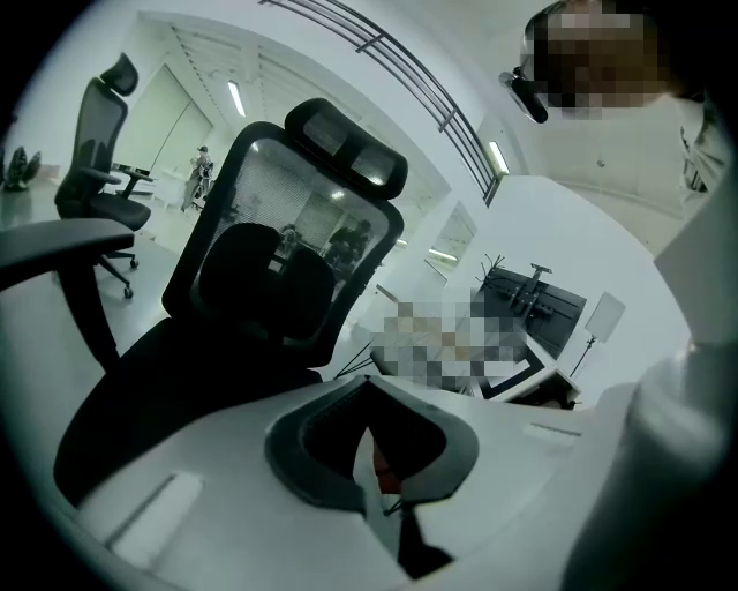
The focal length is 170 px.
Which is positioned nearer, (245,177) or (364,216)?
(245,177)

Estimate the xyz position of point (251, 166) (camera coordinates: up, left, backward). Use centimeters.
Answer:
(30.1, 27.7, -31.6)

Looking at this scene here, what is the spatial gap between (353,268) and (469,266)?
8.699ft

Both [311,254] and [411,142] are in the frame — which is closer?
[311,254]

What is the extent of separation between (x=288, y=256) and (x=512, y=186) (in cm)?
383.1

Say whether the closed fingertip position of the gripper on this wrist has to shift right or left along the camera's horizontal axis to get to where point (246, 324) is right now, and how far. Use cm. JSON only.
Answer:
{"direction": "left", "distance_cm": 31.5}

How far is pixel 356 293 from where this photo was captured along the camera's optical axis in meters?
0.491

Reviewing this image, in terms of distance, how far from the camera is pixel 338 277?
46.1cm

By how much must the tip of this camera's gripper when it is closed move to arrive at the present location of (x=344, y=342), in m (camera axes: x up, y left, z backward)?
(-0.454, 0.254, -1.630)

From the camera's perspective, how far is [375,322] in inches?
95.01

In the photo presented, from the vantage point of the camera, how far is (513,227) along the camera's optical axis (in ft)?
6.954

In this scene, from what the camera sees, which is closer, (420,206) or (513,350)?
(513,350)

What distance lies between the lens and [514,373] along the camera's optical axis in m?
0.100

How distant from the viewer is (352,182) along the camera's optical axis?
0.431m

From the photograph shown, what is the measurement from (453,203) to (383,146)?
7.578 feet

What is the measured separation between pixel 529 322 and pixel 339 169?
6.786ft

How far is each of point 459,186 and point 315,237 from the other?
8.586 feet

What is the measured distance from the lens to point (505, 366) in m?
0.110

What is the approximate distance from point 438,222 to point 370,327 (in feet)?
5.766

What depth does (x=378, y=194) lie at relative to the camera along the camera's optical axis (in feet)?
1.494

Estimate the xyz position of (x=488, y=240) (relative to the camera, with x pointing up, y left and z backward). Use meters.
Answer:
(0.834, -1.918, -2.408)

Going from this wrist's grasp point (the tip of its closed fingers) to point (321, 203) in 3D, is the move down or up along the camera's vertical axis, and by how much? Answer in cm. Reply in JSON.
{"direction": "up", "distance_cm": 28.1}

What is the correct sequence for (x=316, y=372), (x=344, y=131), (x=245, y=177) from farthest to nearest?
(x=316, y=372), (x=344, y=131), (x=245, y=177)

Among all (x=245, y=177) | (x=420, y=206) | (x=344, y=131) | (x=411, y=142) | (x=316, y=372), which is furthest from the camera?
(x=420, y=206)

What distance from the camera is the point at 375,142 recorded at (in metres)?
0.409

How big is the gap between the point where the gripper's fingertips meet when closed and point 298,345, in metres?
0.412

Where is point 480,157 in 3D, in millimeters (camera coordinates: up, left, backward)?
(2361, -1953, -2274)
